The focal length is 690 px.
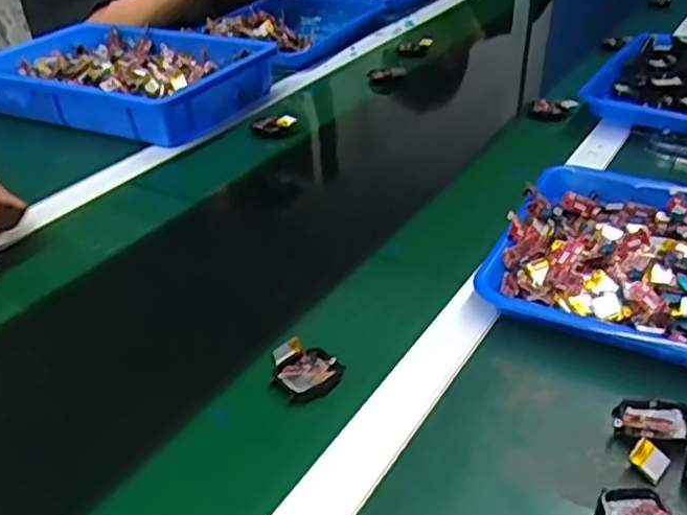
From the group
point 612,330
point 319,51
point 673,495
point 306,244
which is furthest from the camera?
point 306,244

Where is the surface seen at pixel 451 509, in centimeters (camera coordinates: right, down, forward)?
(6.2, 14.5, 38.8)

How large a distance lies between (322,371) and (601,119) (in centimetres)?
51.7

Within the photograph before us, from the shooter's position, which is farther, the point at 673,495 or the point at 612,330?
the point at 612,330

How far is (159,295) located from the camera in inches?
39.45

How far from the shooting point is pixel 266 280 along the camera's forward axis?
1.559 meters

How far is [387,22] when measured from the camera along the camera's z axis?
120.0 cm

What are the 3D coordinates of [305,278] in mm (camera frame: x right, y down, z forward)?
(-86, 48, 1574)

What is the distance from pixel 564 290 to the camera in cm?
51.5

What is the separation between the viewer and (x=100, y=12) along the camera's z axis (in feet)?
3.747

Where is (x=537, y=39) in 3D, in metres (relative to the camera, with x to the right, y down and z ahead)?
(0.502, -0.563, 1.782)

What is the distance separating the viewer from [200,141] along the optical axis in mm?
846

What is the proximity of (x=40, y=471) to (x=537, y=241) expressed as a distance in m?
0.822

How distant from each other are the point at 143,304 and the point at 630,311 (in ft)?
2.335

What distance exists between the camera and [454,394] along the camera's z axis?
1.496 feet

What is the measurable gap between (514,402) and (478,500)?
0.298 ft

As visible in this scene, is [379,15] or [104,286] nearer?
[104,286]

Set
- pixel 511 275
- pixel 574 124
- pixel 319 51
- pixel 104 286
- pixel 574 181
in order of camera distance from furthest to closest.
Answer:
pixel 319 51, pixel 104 286, pixel 574 124, pixel 574 181, pixel 511 275

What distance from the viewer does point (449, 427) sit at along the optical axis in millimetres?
429

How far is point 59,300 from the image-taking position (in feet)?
3.109

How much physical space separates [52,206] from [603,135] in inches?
23.80

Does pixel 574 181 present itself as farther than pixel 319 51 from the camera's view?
No

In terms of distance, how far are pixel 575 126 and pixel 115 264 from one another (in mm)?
648
